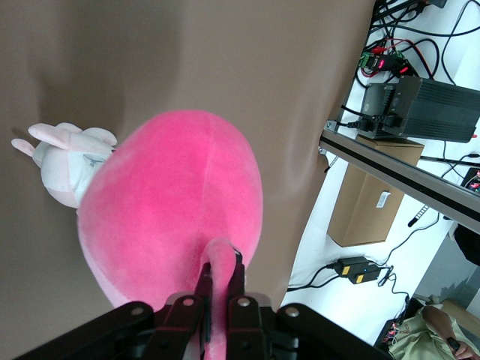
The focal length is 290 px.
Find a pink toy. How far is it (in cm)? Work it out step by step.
Position in the image: (174, 199)
Opposite edges: (82, 200), (255, 249)
Span in pixels = sqrt((255 - 82)^2 + (249 - 200)^2) = 180 px
Real span: about 12.2 cm
Distance from the camera = focal length * real span / span in pixels = 290 * 12.2 / 180 = 19.7 cm
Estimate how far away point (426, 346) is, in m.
1.318
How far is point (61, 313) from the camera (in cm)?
63.1
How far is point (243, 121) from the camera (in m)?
0.590
